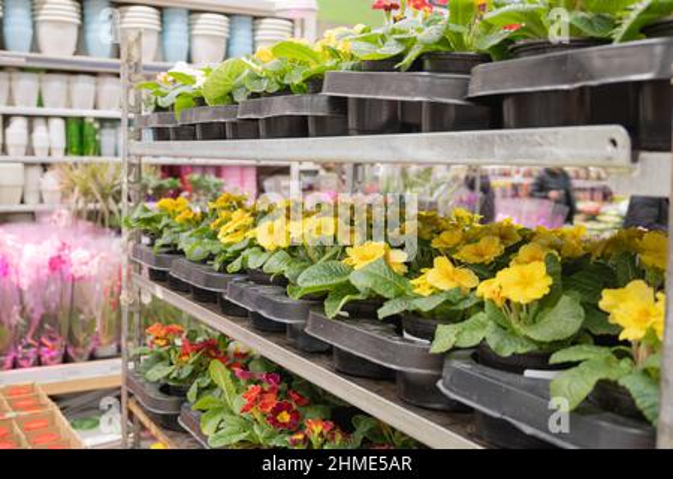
(1) The yellow primrose flower located at 634,310 width?
(A) 5 cm
(B) 1 cm
(C) 2 cm
(D) 10 cm
Solution: A
(2) What's the real length of the black plastic flower pot located at 572,108, longest dimension?
(A) 6 cm
(B) 11 cm
Solution: B
(3) Estimate the distance that separates the green leaf located at 588,379 and the yellow primrose flower located at 634,310.
(A) 3 cm
(B) 4 cm
(C) 10 cm
(D) 7 cm
Solution: D
